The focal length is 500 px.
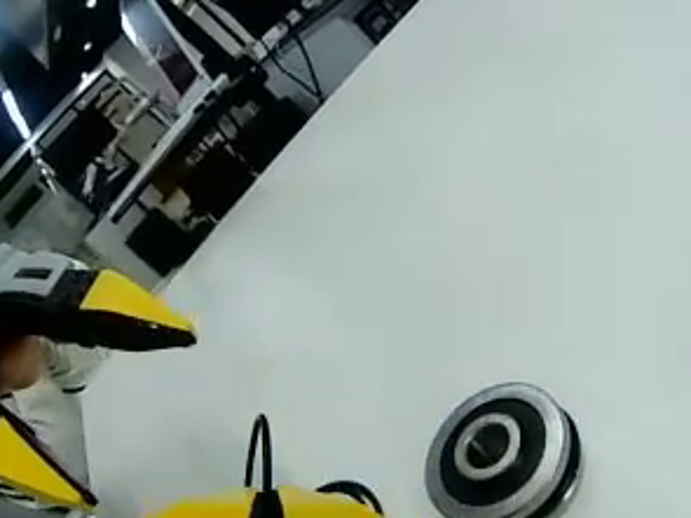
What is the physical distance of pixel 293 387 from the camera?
0.779 feet

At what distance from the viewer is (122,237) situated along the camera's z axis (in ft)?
11.41

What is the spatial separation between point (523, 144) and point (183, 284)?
375mm

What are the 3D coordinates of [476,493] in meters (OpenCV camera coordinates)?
(0.036, 0.059, 0.115)

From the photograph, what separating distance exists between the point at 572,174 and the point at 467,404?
121 mm

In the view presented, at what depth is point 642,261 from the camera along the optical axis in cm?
14.6

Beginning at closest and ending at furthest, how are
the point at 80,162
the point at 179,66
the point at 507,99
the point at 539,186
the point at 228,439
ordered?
the point at 539,186, the point at 228,439, the point at 507,99, the point at 179,66, the point at 80,162

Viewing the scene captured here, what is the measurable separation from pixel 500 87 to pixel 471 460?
0.865 ft

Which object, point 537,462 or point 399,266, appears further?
point 399,266

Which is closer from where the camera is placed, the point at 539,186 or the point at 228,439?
the point at 539,186

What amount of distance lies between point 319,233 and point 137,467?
8.04 inches

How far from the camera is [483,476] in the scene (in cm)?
11.6

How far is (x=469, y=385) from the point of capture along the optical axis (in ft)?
0.54

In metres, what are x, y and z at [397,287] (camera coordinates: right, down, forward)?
(0.025, 0.014, 0.241)

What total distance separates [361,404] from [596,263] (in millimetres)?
106

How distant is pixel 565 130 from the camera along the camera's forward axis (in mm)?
228

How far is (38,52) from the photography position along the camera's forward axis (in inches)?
31.84

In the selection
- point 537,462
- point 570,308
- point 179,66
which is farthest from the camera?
point 179,66

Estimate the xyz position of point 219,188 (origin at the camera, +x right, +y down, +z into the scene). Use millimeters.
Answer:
(-864, -488, 3331)

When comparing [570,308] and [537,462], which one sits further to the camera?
[570,308]

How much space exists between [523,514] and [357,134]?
1.290 ft

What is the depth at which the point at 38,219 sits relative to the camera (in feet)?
13.78

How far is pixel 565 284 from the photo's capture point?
0.17 meters
